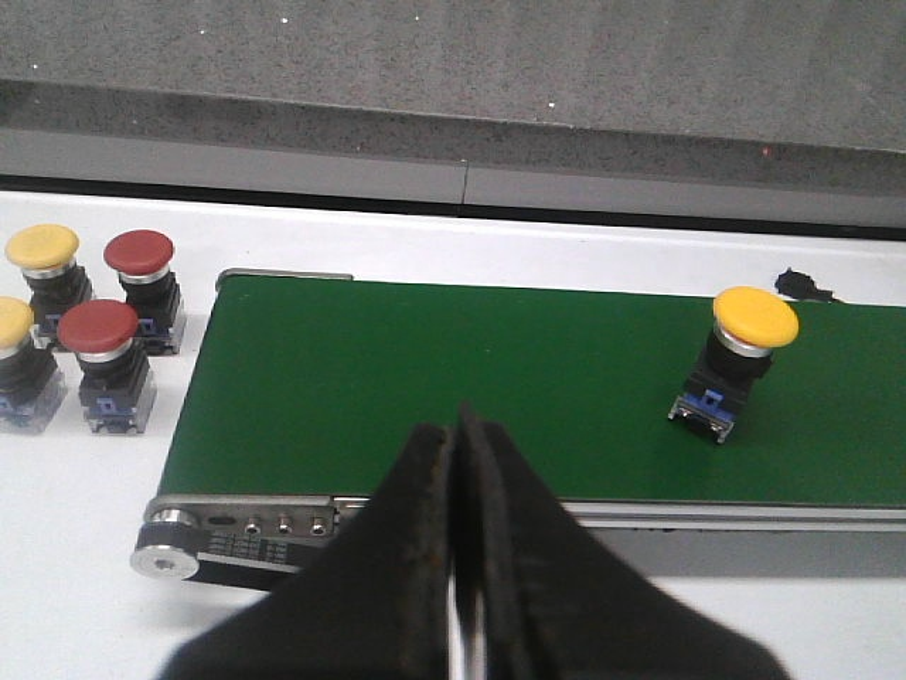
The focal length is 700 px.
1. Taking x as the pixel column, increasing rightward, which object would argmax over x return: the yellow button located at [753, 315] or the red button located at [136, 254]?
The yellow button
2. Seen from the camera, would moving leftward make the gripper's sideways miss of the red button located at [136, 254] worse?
No
